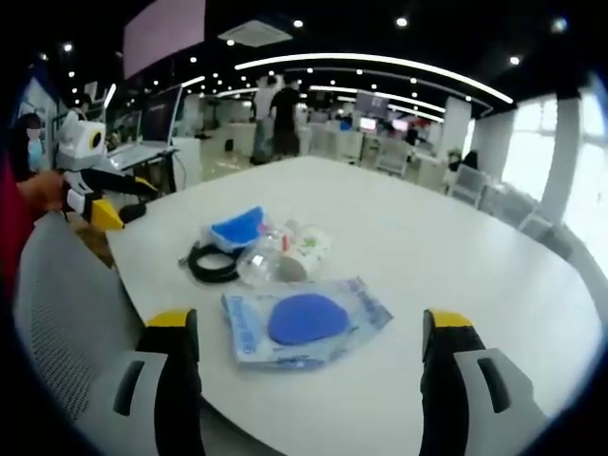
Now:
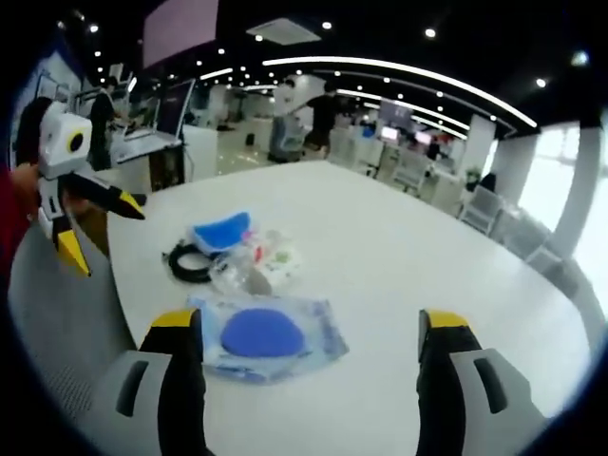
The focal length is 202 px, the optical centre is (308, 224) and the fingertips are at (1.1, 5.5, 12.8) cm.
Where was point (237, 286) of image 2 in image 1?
[269, 277]
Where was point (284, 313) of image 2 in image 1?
[324, 295]
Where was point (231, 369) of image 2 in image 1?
[288, 360]
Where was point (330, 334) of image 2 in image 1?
[372, 306]
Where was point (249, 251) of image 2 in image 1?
[274, 241]
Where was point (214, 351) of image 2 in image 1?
[266, 346]
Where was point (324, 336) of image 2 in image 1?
[367, 310]
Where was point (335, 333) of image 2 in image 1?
[376, 304]
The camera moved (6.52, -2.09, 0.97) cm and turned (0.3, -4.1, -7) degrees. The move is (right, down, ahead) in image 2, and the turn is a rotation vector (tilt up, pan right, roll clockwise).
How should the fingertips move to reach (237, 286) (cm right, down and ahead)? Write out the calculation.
Same point in image 1: (269, 277)
Lens distortion: too large to triangulate
Depth by eye ≈ 30.8 cm
Right of the camera ≈ -11.6 cm
Down from the camera ≈ 10.3 cm
From the fingertips = (right, down, depth) - fingertips = (-11.6, 10.3, 30.8) - (1.1, 5.5, 12.8) = (-12.7, 4.8, 18.0) cm
Between the fingers? no
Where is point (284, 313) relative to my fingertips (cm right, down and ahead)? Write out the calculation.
Same point in image 1: (324, 295)
Lens distortion: small
Corrected for the turn = (324, 295) rotated by (-0.3, 4.1, 7) degrees = (330, 299)
Parallax in x = 330 - 284 = 46 px
Pixels from centre = 330 - 308 = 22 px
Depth = (focal length · move right - pixels from centre · move ahead) / parallax = (202 · 6.52 - 22 · 0.97) / 46 = (1317.04 - 21.34) / 46 = 1295.7 / 46 = 28.2 cm
Right of the camera ≈ -3.6 cm
Down from the camera ≈ 13.4 cm
From the fingertips = (right, down, depth) - fingertips = (-3.6, 13.4, 28.2) - (1.1, 5.5, 12.8) = (-4.7, 7.9, 15.4) cm
Between the fingers? no
